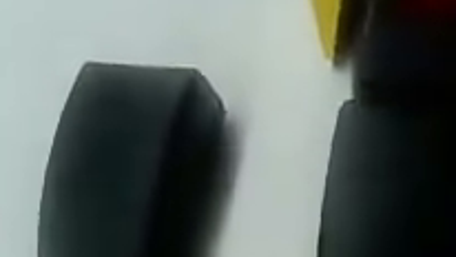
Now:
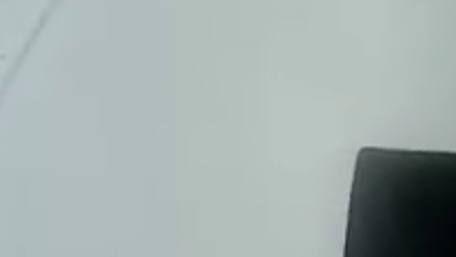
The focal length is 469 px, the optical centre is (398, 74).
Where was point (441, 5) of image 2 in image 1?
out of view
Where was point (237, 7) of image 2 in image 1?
out of view
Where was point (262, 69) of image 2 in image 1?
out of view
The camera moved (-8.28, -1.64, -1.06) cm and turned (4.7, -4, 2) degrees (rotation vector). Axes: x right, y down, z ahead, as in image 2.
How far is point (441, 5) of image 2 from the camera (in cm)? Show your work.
Same point in image 1: out of view, so can't triangulate
Depth ≈ 23.3 cm
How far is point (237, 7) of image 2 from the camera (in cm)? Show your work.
Same point in image 1: out of view, so can't triangulate
Depth ≈ 24.1 cm
